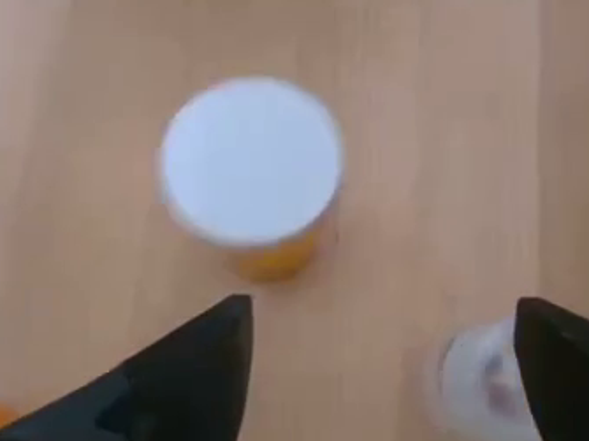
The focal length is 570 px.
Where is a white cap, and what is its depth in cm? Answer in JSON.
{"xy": [250, 157], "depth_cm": 13.6}
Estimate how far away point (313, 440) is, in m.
0.18
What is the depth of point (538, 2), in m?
0.23
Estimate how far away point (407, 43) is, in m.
0.23
